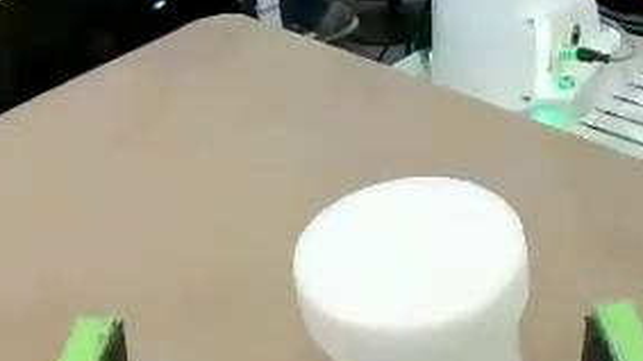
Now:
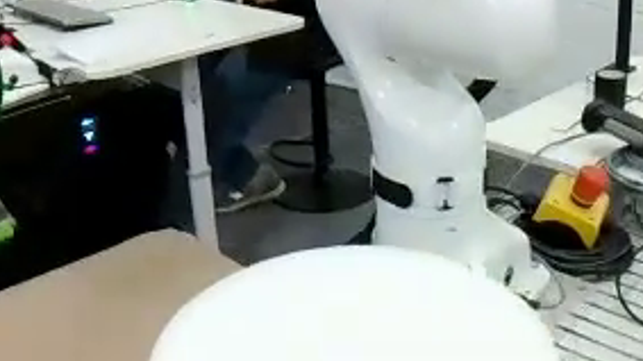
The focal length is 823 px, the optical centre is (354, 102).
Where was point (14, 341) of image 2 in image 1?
[70, 128]
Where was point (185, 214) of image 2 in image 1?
hidden
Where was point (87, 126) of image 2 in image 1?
out of view
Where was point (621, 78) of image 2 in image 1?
out of view
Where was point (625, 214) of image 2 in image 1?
out of view
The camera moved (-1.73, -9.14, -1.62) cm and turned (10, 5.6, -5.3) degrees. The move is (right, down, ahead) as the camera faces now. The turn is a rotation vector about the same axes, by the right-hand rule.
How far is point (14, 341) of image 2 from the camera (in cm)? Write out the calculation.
In image 1: (70, 128)
Lens distortion: too large to triangulate
Depth ≈ 62.4 cm
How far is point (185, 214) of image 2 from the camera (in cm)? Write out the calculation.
In image 1: hidden, so can't triangulate
Depth ≈ 242.9 cm
